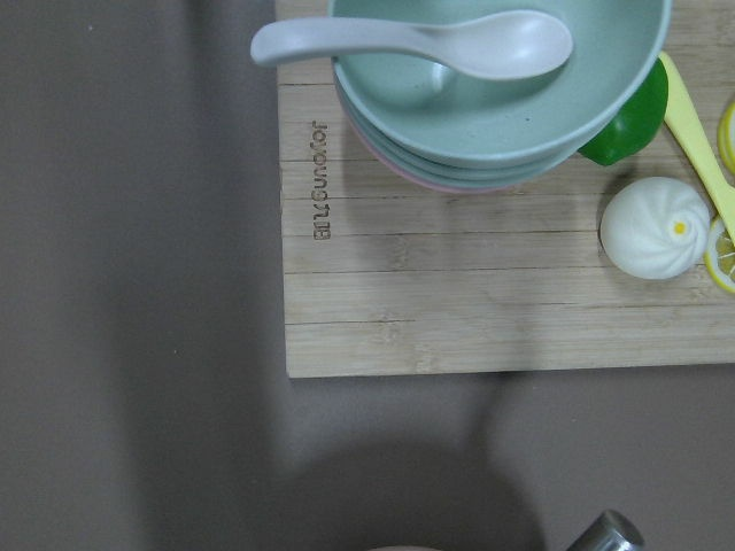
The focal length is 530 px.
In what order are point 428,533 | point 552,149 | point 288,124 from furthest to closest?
point 428,533
point 288,124
point 552,149

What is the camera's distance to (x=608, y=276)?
32.5 cm

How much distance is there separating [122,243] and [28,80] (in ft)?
0.370

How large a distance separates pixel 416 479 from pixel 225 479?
120 millimetres

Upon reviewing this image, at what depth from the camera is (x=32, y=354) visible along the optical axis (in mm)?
326

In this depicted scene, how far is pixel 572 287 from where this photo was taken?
324 mm

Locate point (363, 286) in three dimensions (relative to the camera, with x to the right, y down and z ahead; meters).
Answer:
(-0.003, 0.008, 0.318)

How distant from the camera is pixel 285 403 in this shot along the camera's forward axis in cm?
33.1

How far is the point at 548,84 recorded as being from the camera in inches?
9.90

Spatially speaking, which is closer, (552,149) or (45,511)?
(552,149)

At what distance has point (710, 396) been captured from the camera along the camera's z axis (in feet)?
1.111

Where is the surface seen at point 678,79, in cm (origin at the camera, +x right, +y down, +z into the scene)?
(18.3, -11.5, 31.3)

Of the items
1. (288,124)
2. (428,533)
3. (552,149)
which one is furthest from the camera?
(428,533)

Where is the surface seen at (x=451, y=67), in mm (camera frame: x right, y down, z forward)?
(37, -93, 240)

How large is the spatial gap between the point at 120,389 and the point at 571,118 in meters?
0.295

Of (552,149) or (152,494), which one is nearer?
(552,149)

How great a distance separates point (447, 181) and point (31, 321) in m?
0.266

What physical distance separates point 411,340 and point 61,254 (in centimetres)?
22.0

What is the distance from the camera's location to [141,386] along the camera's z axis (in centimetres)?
32.8

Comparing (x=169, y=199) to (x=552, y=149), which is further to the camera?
(x=169, y=199)

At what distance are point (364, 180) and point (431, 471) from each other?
186 mm

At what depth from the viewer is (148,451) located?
1.084 feet

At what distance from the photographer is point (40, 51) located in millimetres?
319
